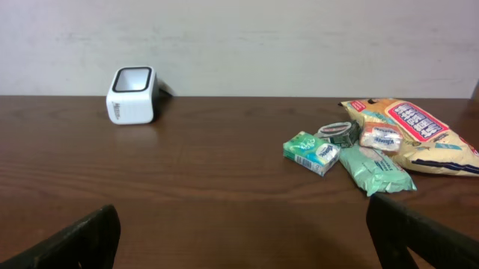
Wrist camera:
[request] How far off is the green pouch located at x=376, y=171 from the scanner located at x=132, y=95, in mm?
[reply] Just about 422 millimeters.
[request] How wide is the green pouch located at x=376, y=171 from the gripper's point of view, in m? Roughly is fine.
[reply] Approximately 0.09 meters.
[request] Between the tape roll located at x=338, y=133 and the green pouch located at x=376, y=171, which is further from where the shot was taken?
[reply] The tape roll.
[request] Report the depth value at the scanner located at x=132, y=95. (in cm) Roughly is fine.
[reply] Depth: 45 centimeters.
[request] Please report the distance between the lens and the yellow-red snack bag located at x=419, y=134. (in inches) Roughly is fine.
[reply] It's about 15 inches away.
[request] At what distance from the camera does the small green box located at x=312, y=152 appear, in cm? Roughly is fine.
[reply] 37 centimeters or so.
